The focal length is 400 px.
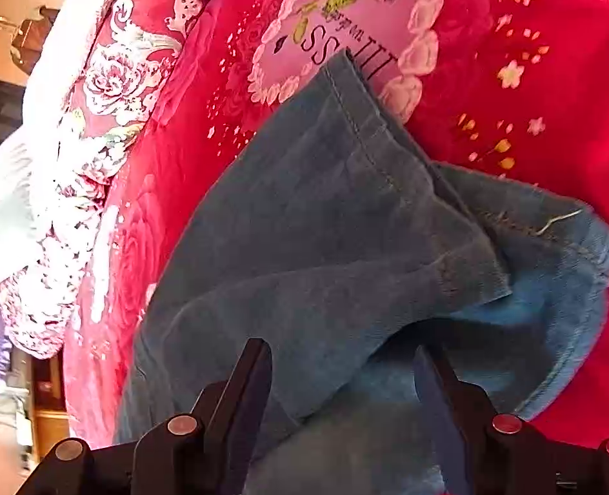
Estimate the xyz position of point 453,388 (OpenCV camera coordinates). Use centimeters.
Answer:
(3.6, 3.5, 8.9)

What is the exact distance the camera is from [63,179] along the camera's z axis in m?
0.659

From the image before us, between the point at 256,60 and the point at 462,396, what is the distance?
0.348 meters

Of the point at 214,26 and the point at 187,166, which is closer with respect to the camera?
the point at 187,166

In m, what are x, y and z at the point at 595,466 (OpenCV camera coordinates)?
(0.061, 0.048, 0.058)

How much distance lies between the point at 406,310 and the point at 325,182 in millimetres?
94

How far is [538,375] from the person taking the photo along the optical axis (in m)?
0.110

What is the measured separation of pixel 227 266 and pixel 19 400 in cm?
216.2

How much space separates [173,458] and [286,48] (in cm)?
32.1

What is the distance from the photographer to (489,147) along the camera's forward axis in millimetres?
156

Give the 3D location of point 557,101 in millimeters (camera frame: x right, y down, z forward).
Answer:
(103, -61, 131)

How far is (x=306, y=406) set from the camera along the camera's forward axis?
0.645ft

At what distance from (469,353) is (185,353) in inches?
8.24

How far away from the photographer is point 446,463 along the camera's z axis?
0.079 metres

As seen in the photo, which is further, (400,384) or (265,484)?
(265,484)

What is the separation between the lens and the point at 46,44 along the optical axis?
56.7cm

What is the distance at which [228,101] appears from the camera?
0.372 meters

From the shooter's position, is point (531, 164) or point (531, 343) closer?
point (531, 343)

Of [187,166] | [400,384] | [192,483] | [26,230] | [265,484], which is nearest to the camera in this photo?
[192,483]

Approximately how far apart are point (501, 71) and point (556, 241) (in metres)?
0.091

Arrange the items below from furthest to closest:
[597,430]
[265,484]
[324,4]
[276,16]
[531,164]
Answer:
1. [276,16]
2. [324,4]
3. [265,484]
4. [531,164]
5. [597,430]

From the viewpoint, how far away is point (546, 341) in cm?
11.1

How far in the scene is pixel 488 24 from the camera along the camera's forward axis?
161mm
